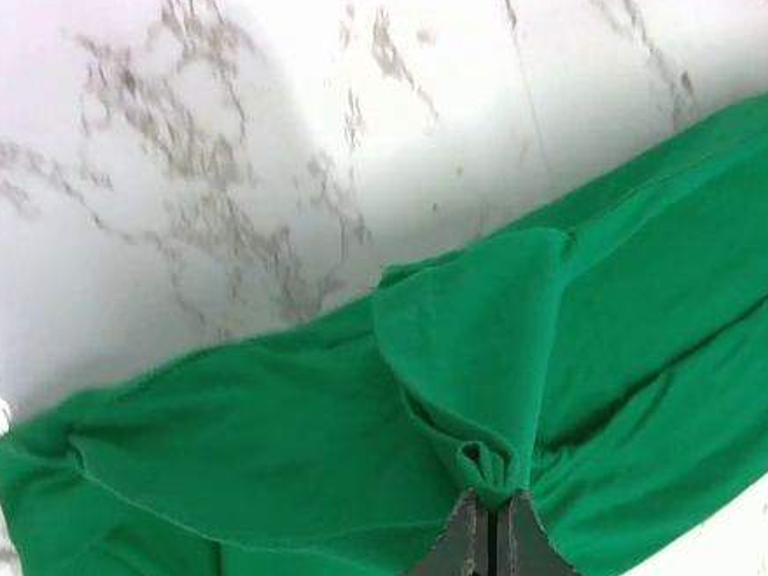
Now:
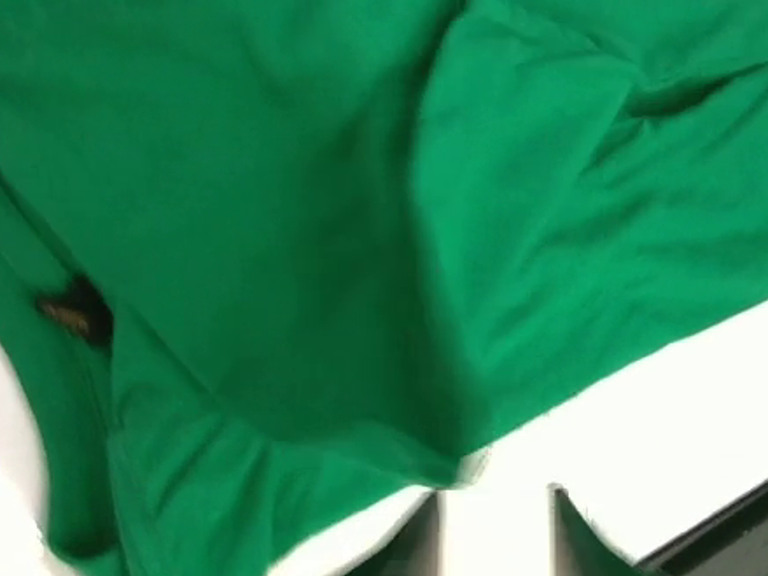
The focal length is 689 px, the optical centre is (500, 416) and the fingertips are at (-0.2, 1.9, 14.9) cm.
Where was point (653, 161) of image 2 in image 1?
[576, 468]
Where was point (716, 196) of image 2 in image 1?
[634, 468]
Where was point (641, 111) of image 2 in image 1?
[558, 444]
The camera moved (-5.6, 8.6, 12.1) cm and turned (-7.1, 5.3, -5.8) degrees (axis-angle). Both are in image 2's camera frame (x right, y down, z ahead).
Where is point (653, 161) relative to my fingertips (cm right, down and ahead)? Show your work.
In image 1: (576, 468)
Lens distortion: small
With the camera's turn undone = (576, 468) rotated by (7.1, -5.3, 5.8) degrees = (511, 387)
Parallax in y = 387 - 161 = 226 px
Pixels from centre = 387 - 416 = -29 px
Depth = (focal length · move down - pixels from centre · move ahead) / parallax = (689 · 8.6 - (-29) · 12.1) / 226 = (5925.4 - (-350.9)) / 226 = 6276.3 / 226 = 27.8 cm
Right of the camera = (x - centre x) · depth / focal length = (653 - 500) · 27.8 / 689 = 6.2 cm
Down from the camera = (y - centre y) · depth / focal length = (161 - 416) · 27.8 / 689 = -10.3 cm
Offset = (right, down, depth) - fingertips = (6.2, -10.3, 27.8) - (-0.2, 1.9, 14.9) = (6.4, -12.2, 12.9) cm
Would the fingertips close on that exact spot? no
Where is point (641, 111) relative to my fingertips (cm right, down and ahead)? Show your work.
In image 1: (558, 444)
Lens distortion: small
With the camera's turn undone = (558, 444) rotated by (7.1, -5.3, 5.8) degrees = (495, 361)
Parallax in y = 361 - 111 = 250 px
Pixels from centre = 361 - 416 = -55 px
Depth = (focal length · move down - pixels from centre · move ahead) / parallax = (689 · 8.6 - (-55) · 12.1) / 250 = (5925.4 - (-665.5)) / 250 = 6590.9 / 250 = 26.4 cm
Right of the camera = (x - centre x) · depth / focal length = (641 - 500) · 26.4 / 689 = 5.4 cm
Down from the camera = (y - centre y) · depth / focal length = (111 - 416) · 26.4 / 689 = -11.7 cm
Offset = (right, down, depth) - fingertips = (5.4, -11.7, 26.4) - (-0.2, 1.9, 14.9) = (5.6, -13.6, 11.5) cm
Would the fingertips close on that exact spot? no
